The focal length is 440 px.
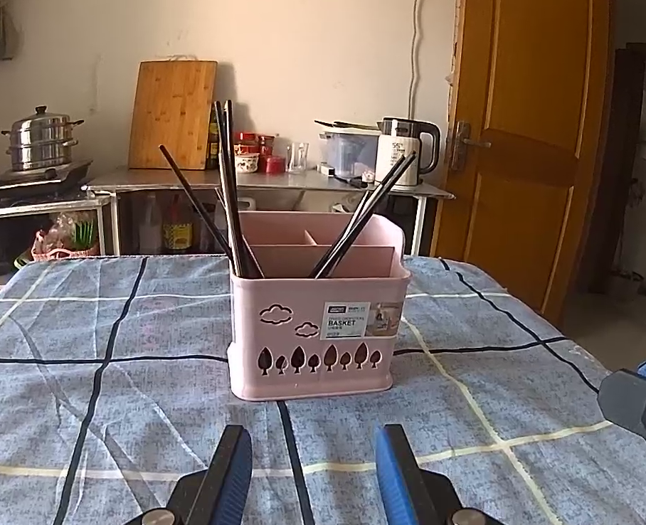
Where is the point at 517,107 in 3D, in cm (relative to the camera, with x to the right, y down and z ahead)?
(74.7, -62.5, 151.2)

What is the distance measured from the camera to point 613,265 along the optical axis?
296.9 centimetres

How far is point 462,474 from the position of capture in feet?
0.927

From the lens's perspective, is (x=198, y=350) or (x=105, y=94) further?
(x=105, y=94)

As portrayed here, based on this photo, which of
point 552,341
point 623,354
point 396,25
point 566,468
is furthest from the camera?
point 623,354

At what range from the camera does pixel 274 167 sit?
164.3 centimetres

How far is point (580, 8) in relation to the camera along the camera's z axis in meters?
1.413

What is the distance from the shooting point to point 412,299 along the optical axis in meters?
0.583

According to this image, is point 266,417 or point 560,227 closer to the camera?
point 266,417

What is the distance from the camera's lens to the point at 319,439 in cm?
31.0

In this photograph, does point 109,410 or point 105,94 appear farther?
point 105,94

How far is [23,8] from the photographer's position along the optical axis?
1277 millimetres

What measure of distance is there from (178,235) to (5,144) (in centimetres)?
89.8

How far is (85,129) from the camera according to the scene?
5.055 ft

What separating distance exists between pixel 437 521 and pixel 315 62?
1815mm

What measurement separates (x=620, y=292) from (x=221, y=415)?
3641 mm

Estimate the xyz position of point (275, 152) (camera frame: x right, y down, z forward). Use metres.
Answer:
(-0.189, -0.450, 1.741)

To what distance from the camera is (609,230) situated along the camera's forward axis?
111.12 inches

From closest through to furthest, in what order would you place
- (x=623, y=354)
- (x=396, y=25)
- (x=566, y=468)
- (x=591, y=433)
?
(x=566, y=468) < (x=591, y=433) < (x=396, y=25) < (x=623, y=354)

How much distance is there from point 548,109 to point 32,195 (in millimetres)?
1905

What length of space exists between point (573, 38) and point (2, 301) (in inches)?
80.39

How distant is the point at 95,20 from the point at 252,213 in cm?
162.4

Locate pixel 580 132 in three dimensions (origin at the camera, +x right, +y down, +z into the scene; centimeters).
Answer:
(110.6, -60.0, 160.8)
